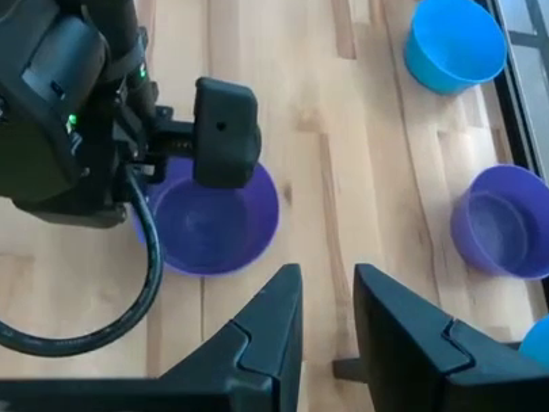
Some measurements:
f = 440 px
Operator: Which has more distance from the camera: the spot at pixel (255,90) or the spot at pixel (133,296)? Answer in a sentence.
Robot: Of the spot at pixel (133,296) and the spot at pixel (255,90), the more distant from the viewpoint is the spot at pixel (255,90).
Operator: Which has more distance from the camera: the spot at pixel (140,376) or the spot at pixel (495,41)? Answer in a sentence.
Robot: Of the spot at pixel (495,41) and the spot at pixel (140,376), the more distant from the viewpoint is the spot at pixel (495,41).
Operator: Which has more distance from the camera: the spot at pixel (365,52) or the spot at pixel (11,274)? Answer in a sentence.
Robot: Of the spot at pixel (11,274) and the spot at pixel (365,52), the more distant from the viewpoint is the spot at pixel (365,52).
